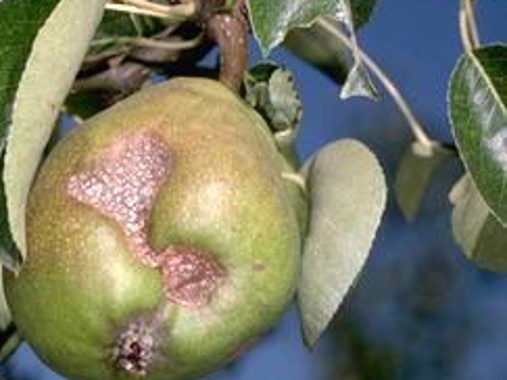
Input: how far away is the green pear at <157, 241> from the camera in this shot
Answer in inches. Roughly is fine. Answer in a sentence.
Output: Measured from the camera, the green pear at <157, 241> is 19 inches away.
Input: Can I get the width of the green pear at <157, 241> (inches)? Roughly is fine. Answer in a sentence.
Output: The width across the green pear at <157, 241> works out to 2 inches.
